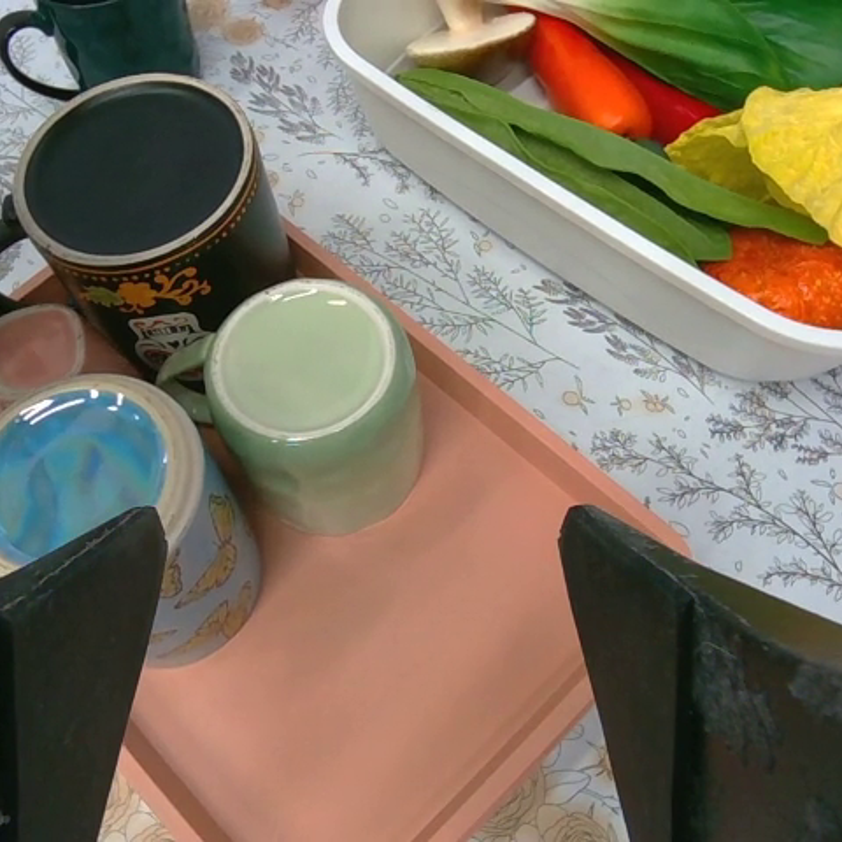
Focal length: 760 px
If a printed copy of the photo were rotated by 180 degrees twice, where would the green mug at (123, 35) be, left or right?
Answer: Left
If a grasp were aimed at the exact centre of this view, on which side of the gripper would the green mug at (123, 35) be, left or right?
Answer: Left
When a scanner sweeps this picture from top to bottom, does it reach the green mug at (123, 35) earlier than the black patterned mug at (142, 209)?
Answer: Yes
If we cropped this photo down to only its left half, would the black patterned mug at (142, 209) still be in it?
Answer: Yes
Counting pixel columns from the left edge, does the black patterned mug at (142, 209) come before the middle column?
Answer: Yes
